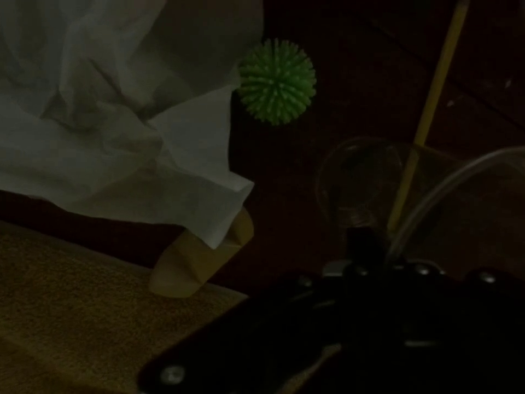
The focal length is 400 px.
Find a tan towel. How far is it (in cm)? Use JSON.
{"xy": [27, 317], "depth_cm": 23.0}
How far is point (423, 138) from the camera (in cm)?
25.0
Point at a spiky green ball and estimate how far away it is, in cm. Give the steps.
Position in the image: (278, 82)
Edges: (250, 51), (302, 113)
Size in pixels = √((302 − 250)² + (113 − 51)²) = 81 px
Real size ≈ 3.7 cm
Distance = focal length × real size / size in pixels = 400 × 3.7 / 81 = 18.3 cm
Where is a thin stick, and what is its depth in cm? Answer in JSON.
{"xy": [434, 104], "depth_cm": 23.9}
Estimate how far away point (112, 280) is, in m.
0.237
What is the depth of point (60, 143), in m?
0.183
